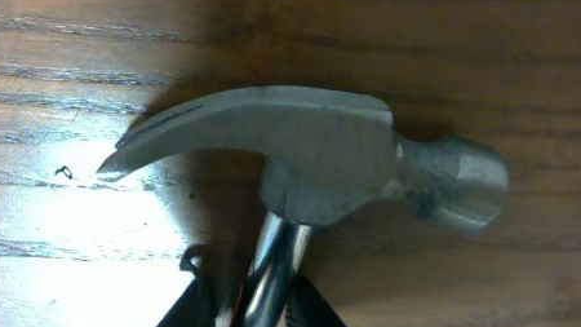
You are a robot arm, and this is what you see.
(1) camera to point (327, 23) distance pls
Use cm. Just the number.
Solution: 7.4
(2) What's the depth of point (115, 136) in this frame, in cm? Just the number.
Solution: 7.8
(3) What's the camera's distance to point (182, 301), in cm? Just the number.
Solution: 7.8
